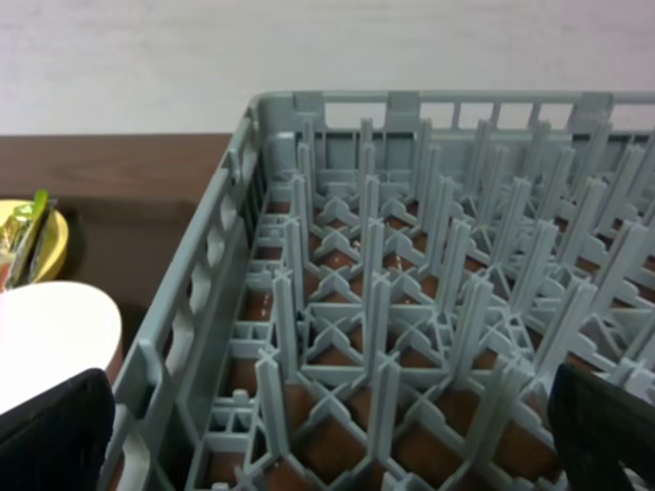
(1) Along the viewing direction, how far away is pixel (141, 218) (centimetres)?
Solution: 43.3 centimetres
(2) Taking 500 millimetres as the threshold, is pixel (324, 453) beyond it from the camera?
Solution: No
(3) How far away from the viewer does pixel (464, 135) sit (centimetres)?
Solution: 45.8 centimetres
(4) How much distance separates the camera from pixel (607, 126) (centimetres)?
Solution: 44.1 centimetres
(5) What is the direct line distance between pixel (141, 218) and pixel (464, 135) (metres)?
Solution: 0.337 metres
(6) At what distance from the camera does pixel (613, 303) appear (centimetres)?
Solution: 33.7 centimetres
